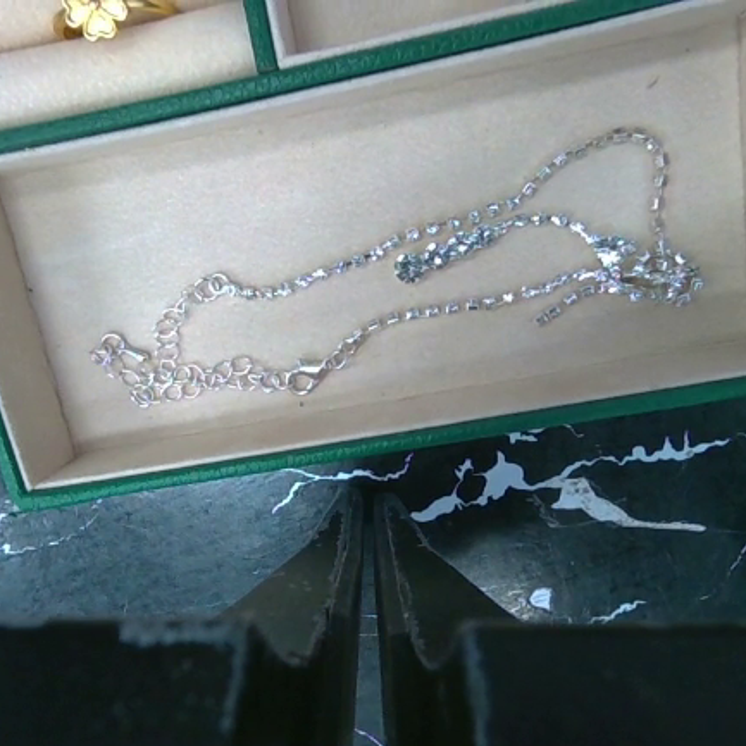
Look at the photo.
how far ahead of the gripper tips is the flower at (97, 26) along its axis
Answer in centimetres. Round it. Approximately 4cm.
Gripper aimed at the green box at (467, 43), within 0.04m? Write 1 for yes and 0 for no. 0
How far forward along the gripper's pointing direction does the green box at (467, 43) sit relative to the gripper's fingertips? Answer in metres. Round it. 0.03m from the fingertips.
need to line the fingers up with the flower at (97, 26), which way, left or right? Confirmed: left.
